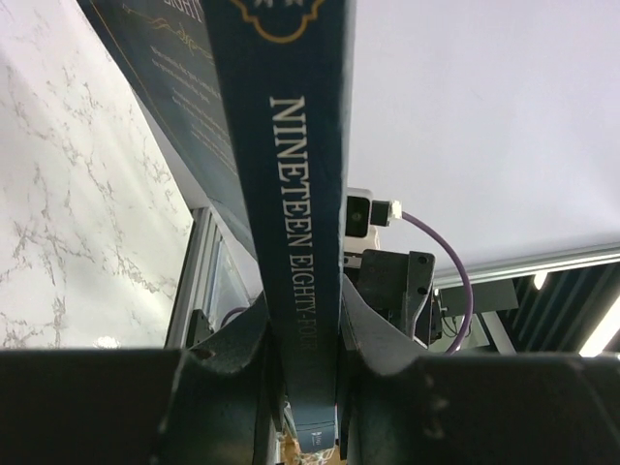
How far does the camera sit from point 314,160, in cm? ~6.1 centimetres
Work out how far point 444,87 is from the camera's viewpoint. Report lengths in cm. ~55.7 centimetres
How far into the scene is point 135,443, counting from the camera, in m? ~0.035 metres
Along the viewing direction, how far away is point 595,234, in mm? ~823 millimetres
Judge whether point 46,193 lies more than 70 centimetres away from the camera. nope
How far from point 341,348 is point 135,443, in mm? ~66 millimetres
